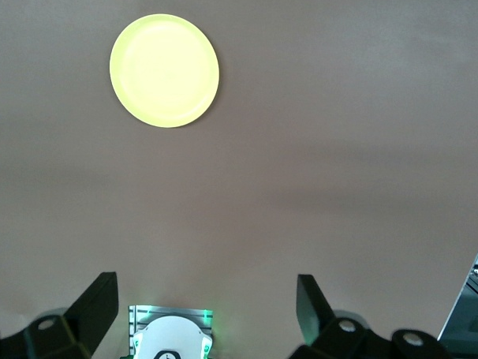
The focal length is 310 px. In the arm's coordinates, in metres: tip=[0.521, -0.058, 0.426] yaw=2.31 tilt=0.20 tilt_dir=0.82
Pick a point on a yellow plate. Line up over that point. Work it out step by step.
Yellow plate: at (164, 74)
Spot straight below the gripper: (218, 131)
Offset right in the image ~ -0.093 m
Offset up in the image ~ 0.105 m
Image right, in the arm's axes = (cos(yaw), sin(yaw)) = (cos(2.31), sin(2.31)) = (-0.674, 0.739)
Image up, in the arm's axes = (-sin(yaw), cos(yaw)) = (-0.739, -0.674)
Move = offset right * image right + offset up * image up = -0.093 * (-0.674, 0.739) + 0.105 * (-0.739, -0.674) = (-0.015, -0.139) m
Target = tip + move = (0.521, -0.058) + (-0.015, -0.139) = (0.506, -0.197) m
Distance to move = sqrt((-0.015)**2 + (-0.139)**2) = 0.140 m
Already lined up (within 0.02 m)? 0.140 >= 0.02, so no
